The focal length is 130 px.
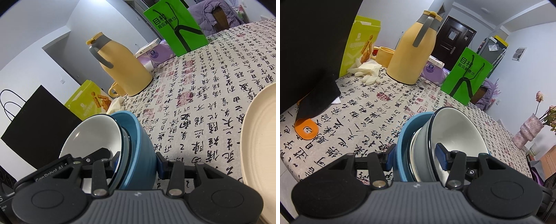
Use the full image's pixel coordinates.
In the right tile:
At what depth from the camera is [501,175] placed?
0.057 metres

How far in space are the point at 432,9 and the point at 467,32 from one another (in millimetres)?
2211

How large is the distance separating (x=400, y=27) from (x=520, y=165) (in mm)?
3009

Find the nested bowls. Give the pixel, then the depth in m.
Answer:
[445,137], 0.170 m

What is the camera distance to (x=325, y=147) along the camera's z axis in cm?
17.7

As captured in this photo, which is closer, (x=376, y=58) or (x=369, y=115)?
(x=369, y=115)

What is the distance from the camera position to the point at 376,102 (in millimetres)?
339

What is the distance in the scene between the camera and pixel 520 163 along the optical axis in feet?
1.611

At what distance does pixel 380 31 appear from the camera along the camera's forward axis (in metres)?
2.445

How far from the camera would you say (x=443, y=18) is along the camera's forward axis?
3434mm

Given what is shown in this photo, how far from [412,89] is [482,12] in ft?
14.417

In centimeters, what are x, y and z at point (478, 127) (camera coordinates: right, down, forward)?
(28.1, 5.8, 54.3)

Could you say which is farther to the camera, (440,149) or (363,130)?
(363,130)

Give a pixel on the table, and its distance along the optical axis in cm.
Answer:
[366,110], 29.9 cm

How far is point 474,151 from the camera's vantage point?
0.158 meters

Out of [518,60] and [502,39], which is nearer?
[518,60]

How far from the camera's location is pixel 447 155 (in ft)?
0.338

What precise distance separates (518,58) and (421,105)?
7.860ft

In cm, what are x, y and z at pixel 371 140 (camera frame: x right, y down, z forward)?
(-9.2, 5.2, 24.2)
